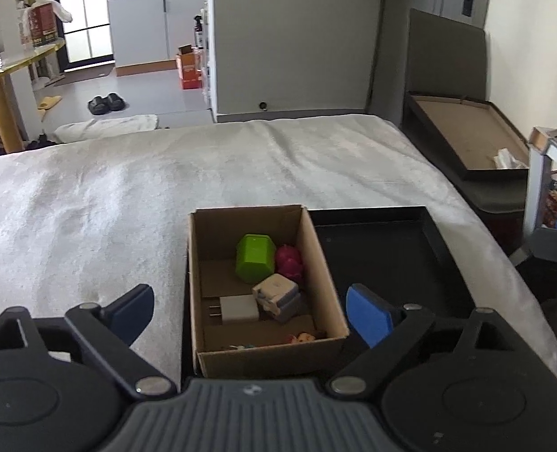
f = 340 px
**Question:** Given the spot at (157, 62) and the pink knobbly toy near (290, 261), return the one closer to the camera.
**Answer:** The pink knobbly toy near (290, 261) is closer.

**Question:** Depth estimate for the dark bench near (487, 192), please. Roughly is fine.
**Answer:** It's roughly 662mm from the lens.

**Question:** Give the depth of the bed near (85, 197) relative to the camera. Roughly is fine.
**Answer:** Approximately 561mm.

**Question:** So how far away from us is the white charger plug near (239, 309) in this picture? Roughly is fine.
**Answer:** It's 383mm away.

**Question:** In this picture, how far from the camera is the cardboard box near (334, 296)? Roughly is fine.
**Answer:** The cardboard box near (334, 296) sits about 330mm away.

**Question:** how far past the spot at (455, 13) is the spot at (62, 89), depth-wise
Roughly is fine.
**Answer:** About 1205mm further away.

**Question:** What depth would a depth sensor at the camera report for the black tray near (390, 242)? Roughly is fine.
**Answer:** Somewhere near 510mm.

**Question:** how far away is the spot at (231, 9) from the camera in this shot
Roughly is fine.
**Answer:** 1279mm.

